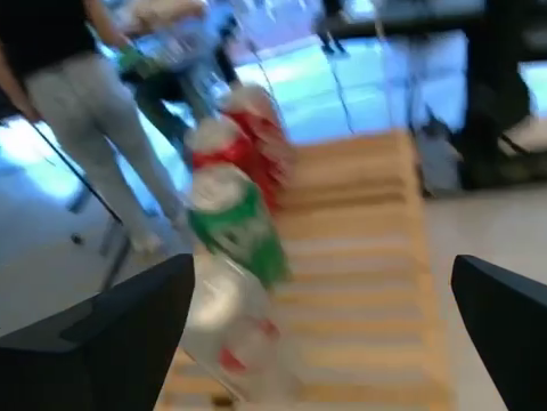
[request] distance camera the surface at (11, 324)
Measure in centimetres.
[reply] 197.1 cm
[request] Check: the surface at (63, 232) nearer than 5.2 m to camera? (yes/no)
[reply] Yes
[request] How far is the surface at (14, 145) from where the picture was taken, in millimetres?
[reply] 3618 mm
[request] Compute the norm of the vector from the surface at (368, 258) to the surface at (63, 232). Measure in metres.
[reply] 2.574 m
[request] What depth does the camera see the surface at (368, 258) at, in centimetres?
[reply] 35.0 cm
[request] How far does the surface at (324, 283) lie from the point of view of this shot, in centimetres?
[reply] 34.6 cm
